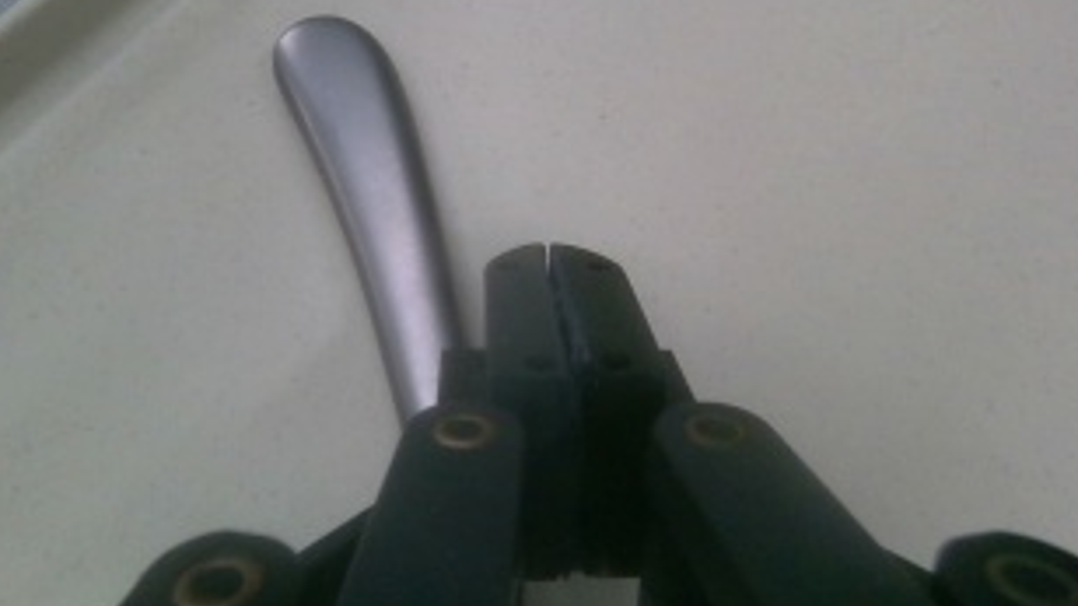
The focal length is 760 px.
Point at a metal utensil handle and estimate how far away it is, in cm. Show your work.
Position in the image: (369, 187)
Opposite edges: (340, 225), (429, 193)
Size in the image = √((429 − 340)² + (225 − 193)²) = 95 px
Actual size ≈ 1.5 cm
Depth = focal length × actual size / size in the image = 760 × 1.5 / 95 = 12.0 cm
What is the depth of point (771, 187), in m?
0.126
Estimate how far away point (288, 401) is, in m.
0.111
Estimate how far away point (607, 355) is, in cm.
7.9
